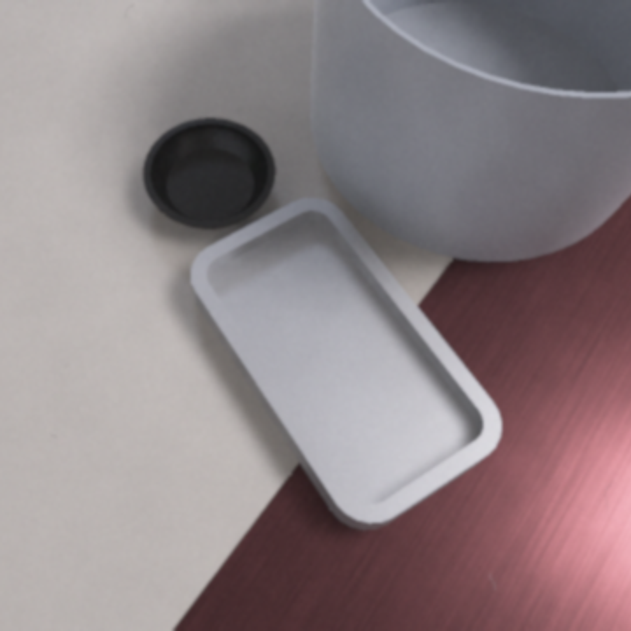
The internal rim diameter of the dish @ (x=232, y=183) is 60 mm.
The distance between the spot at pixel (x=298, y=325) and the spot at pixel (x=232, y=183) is 89 mm.
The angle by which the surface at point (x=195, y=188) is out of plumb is 90°.
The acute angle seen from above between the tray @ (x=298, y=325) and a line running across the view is 56°.
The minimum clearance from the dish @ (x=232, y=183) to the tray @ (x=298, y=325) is 5 mm.
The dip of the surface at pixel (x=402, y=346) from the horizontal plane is 1°.
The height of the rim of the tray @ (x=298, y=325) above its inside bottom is 10 mm.
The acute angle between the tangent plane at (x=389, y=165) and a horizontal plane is 87°.
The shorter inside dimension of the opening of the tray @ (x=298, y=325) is 68 mm.
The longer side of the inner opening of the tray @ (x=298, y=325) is 134 mm.
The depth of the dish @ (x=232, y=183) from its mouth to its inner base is 11 mm.
